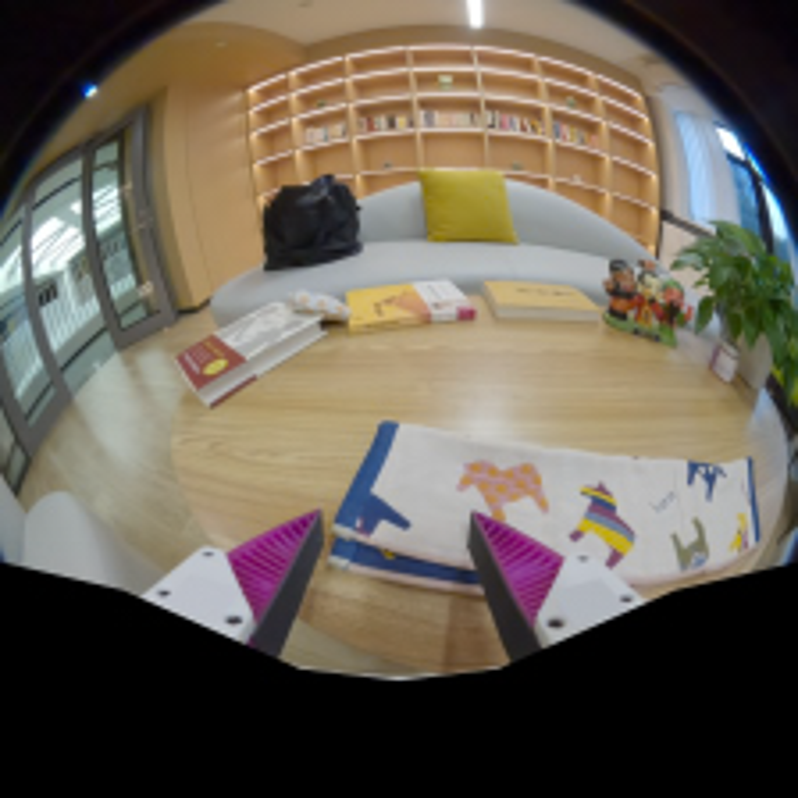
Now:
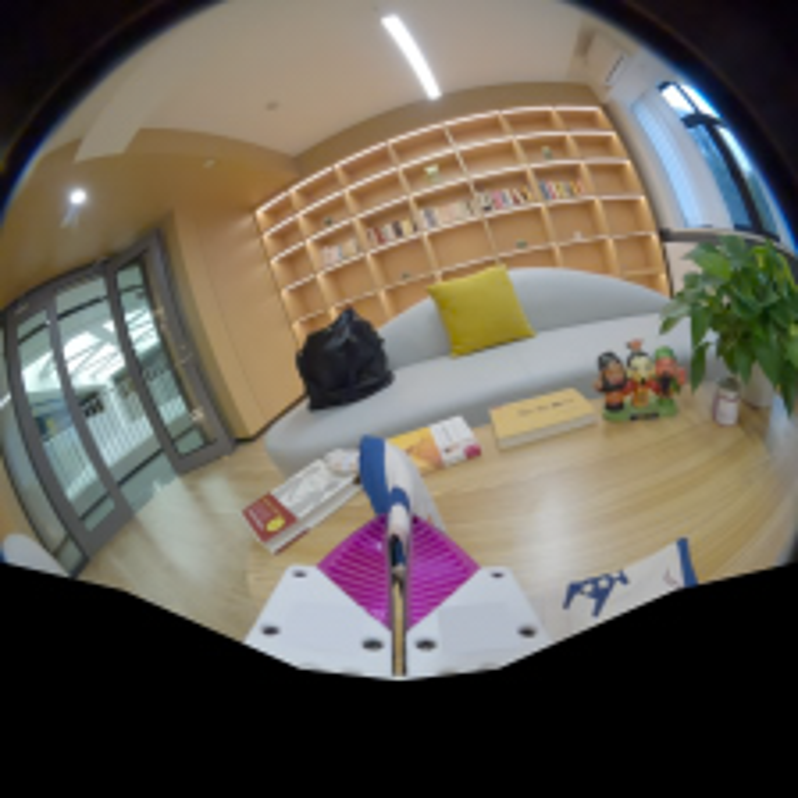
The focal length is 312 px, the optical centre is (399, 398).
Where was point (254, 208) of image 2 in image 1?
[248, 86]
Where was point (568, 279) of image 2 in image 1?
[563, 205]
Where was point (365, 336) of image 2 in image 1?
[342, 200]
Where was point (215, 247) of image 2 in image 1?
[199, 119]
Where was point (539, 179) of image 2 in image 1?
[554, 120]
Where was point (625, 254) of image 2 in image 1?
[619, 213]
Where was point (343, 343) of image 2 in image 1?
[319, 200]
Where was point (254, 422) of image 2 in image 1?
[201, 291]
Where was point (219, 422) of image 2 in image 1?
[165, 293]
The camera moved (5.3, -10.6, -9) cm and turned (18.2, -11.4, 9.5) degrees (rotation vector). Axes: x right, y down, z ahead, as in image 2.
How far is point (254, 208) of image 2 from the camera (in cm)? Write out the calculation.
In image 1: (248, 86)
Lens distortion: too large to triangulate
Depth by eye: about 263.4 cm
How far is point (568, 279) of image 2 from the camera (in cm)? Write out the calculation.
In image 1: (563, 205)
Lens distortion: too large to triangulate
Depth by eye: about 133.5 cm
